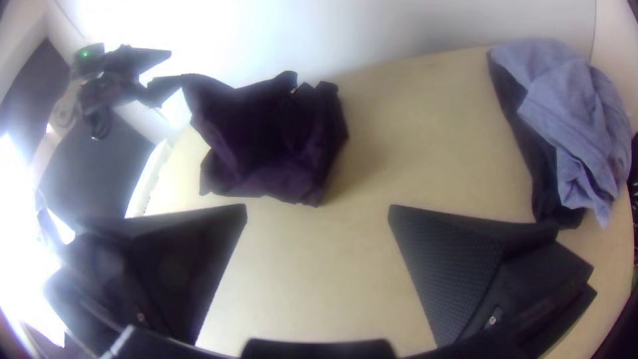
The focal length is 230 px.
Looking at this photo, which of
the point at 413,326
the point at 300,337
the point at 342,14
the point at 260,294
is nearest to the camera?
the point at 413,326

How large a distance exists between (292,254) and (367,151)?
7.27 inches

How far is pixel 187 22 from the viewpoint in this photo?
20.62 inches

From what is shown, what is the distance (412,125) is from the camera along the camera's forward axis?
12.61 inches

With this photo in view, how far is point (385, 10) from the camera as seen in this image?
1.385 feet

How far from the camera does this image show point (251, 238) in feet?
1.14

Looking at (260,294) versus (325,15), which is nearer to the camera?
(260,294)

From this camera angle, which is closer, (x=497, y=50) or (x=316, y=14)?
(x=497, y=50)

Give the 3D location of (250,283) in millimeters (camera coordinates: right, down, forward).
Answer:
(-105, 201, 298)

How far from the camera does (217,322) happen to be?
10.85 inches

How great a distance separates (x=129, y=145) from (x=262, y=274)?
5.382 ft

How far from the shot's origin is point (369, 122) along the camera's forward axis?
1.196 ft

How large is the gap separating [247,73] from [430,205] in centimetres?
64.1

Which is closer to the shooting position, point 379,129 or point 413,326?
point 413,326

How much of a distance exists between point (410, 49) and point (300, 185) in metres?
0.43

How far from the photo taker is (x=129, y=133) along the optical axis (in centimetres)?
126.1

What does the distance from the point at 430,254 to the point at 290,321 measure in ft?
0.85

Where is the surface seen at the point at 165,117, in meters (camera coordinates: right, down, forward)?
(-0.860, -0.195, 1.051)

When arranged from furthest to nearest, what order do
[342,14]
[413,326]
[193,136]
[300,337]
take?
[193,136] > [342,14] > [300,337] > [413,326]

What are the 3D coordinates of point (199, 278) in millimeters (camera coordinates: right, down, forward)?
(-43, 46, 65)

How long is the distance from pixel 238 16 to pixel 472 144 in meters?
0.60

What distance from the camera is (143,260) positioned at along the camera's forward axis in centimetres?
4.1

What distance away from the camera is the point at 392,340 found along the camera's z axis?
0.570 feet
